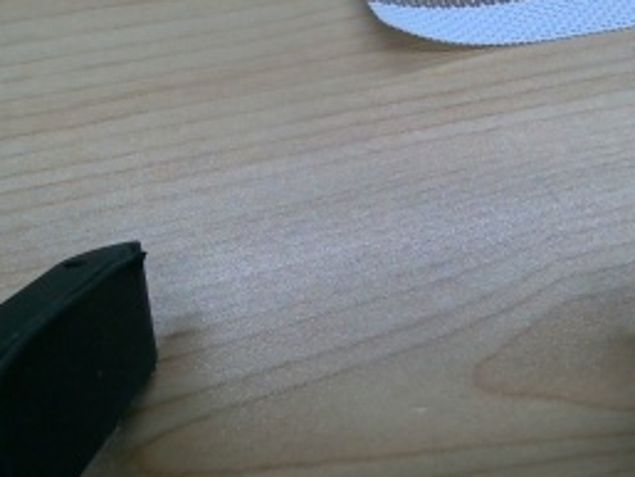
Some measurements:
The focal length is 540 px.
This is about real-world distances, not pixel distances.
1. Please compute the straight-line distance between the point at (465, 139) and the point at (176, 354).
0.073 m
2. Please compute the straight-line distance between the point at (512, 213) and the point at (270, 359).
0.055 m
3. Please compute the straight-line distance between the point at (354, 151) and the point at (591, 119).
0.054 m
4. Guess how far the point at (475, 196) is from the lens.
0.108 m
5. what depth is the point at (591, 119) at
0.114 m
